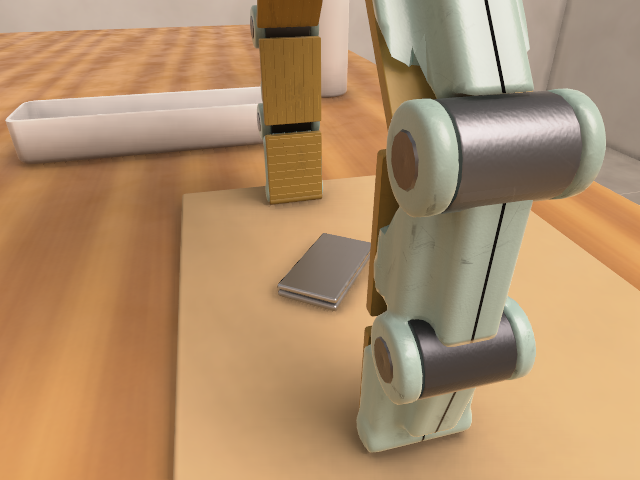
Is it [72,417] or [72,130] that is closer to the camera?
[72,417]

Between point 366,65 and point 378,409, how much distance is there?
63.9 centimetres

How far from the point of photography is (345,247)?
23.0cm

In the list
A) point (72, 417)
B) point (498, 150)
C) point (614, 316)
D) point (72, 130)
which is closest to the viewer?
point (498, 150)

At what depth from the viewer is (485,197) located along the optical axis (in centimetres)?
8.3

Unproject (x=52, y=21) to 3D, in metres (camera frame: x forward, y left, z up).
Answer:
(2.077, 1.165, 0.952)

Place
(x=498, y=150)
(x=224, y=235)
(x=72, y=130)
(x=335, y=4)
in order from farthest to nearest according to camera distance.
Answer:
(x=335, y=4) → (x=72, y=130) → (x=224, y=235) → (x=498, y=150)

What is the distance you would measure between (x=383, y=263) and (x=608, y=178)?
2408 mm

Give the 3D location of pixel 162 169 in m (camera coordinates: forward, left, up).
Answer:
(0.354, 0.117, 0.052)

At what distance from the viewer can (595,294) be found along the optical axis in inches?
8.21

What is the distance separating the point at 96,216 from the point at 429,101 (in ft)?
0.855

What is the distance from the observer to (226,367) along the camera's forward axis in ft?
0.565

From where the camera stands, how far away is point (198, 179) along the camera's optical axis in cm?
33.8

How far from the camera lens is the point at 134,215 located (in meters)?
0.291

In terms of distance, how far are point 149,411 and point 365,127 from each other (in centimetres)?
33.5

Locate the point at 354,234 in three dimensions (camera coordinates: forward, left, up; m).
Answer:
(0.254, -0.018, 0.003)

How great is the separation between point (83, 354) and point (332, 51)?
41.2cm

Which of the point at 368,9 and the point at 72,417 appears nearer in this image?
the point at 368,9

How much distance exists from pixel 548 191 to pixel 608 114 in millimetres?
2843

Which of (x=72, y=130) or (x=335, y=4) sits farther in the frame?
(x=335, y=4)

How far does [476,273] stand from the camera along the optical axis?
0.309 feet

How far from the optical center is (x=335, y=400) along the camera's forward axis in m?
0.159

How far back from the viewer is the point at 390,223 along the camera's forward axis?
4.05 inches
